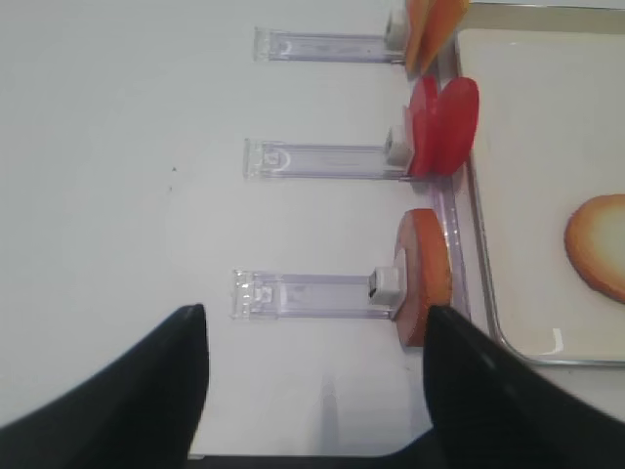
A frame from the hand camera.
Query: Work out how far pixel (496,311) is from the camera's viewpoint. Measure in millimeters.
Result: 380 millimeters
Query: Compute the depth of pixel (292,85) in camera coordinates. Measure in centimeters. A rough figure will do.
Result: 47 centimeters
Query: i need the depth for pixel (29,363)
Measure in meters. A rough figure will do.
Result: 0.36 meters
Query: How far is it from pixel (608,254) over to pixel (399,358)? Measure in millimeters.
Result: 191 millimeters
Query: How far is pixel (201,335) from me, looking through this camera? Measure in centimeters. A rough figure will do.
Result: 11 centimeters
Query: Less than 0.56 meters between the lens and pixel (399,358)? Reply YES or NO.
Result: YES
